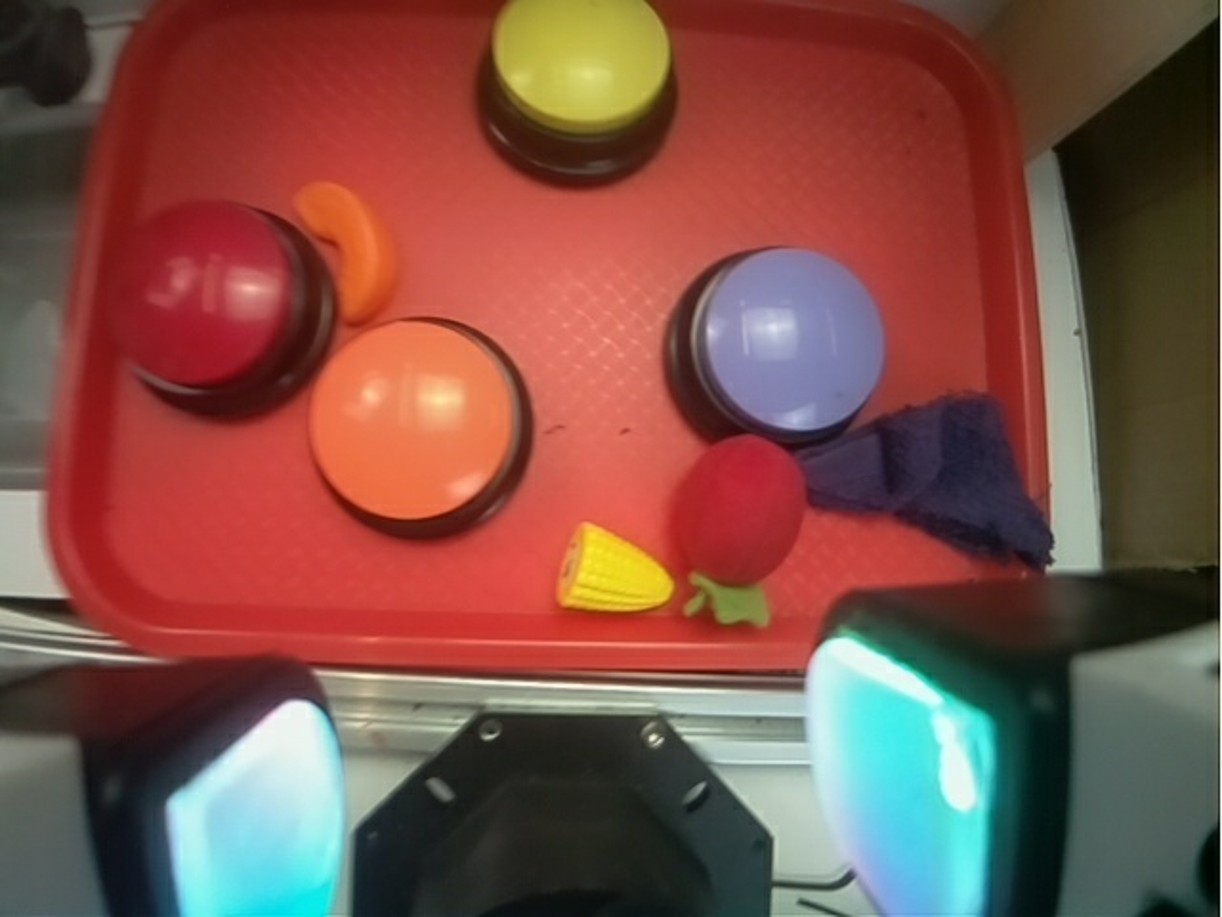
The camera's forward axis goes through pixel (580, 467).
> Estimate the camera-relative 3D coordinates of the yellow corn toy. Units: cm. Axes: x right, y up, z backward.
[1.0, -3.9, -23.0]
